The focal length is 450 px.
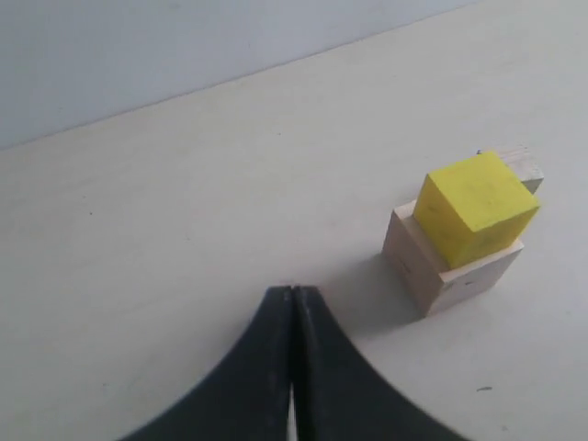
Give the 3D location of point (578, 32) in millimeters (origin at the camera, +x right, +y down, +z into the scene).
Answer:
(418, -245, 667)

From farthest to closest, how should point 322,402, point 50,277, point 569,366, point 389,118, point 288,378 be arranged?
point 389,118 > point 50,277 > point 569,366 > point 288,378 > point 322,402

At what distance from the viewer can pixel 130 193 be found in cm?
53.0

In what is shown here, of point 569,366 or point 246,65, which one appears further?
point 246,65

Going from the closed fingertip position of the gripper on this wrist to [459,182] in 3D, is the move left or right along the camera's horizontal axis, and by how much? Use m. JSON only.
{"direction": "right", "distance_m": 0.127}

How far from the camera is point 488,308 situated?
434 millimetres

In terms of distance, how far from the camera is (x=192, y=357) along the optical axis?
417 millimetres

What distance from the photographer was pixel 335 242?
48.2 centimetres

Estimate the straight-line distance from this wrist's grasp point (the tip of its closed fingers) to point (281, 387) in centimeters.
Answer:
4.7

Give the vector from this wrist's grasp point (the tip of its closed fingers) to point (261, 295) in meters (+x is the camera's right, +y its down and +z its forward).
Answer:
(-0.032, 0.063, 0.330)

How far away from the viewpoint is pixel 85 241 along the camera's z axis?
0.494 metres

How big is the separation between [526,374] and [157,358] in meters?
0.329

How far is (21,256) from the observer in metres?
0.487

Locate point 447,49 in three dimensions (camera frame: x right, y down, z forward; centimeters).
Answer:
(22.5, -21.8, 65.9)

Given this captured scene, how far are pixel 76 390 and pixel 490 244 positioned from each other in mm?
374

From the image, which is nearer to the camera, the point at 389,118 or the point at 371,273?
the point at 371,273

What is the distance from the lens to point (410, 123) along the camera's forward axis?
57.8 cm

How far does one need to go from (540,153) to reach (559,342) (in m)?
0.228

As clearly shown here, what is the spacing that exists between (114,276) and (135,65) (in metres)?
0.261

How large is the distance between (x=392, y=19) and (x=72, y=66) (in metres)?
0.445

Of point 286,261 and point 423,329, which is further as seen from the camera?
point 286,261

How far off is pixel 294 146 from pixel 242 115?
90 millimetres

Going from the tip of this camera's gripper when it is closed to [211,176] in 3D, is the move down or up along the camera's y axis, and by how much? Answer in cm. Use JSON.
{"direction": "up", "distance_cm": 5.9}

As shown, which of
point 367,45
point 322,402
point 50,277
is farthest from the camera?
point 367,45

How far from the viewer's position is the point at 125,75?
0.567 metres

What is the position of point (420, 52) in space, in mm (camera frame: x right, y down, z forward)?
(185, -213, 657)

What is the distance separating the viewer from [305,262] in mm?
470
